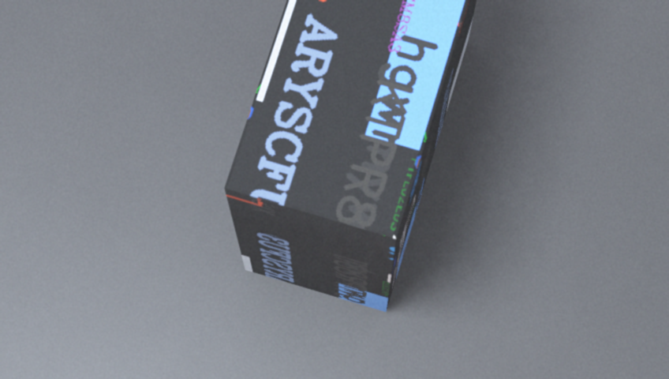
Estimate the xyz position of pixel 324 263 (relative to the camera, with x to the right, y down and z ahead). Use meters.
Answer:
(-0.003, 0.020, 0.465)

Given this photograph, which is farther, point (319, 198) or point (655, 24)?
point (655, 24)

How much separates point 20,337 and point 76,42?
9.3 centimetres

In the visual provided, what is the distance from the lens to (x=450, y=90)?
494mm

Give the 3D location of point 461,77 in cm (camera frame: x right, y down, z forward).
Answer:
(3.9, -3.4, 52.4)

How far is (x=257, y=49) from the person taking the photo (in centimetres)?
52.7

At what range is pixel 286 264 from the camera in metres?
0.481

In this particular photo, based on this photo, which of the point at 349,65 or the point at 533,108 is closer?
the point at 349,65

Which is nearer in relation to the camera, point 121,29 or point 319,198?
point 319,198

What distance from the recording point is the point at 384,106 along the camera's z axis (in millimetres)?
421

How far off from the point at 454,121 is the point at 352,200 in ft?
0.369

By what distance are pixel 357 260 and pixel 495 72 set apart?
4.01 inches

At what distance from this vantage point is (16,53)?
52.7 centimetres

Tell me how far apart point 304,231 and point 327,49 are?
4.7cm

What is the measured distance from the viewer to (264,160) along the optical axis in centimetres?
41.8

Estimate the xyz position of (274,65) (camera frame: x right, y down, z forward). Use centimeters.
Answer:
(-1.5, -3.1, 42.4)

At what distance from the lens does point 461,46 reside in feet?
1.587

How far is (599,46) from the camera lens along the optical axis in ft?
1.727

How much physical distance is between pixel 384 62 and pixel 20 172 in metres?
0.144

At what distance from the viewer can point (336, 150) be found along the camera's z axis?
419mm

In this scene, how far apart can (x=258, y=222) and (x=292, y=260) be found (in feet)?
0.115
